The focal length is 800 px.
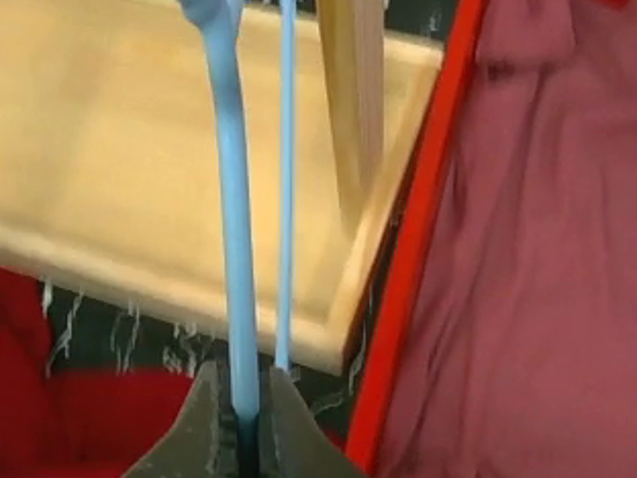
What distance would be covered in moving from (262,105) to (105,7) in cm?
15.6

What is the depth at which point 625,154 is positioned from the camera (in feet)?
1.895

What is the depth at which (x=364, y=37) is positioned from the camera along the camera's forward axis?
37.5 centimetres

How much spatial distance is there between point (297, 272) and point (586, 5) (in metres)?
0.297

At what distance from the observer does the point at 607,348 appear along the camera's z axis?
0.523 meters

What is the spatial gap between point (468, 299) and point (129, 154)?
0.279 metres

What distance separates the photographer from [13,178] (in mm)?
614

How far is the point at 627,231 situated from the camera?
556 mm

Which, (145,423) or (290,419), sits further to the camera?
(145,423)

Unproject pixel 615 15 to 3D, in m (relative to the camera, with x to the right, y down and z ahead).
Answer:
(0.220, -0.166, 0.618)

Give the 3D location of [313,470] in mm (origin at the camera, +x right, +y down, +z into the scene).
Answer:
(-1, 27, 91)

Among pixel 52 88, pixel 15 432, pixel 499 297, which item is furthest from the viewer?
pixel 52 88

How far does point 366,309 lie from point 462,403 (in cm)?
8.9

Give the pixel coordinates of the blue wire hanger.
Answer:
(227, 184)

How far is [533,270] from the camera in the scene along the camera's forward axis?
544 mm

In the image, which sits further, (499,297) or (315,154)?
(315,154)

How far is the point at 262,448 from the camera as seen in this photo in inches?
3.94

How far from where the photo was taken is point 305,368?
54.5 centimetres
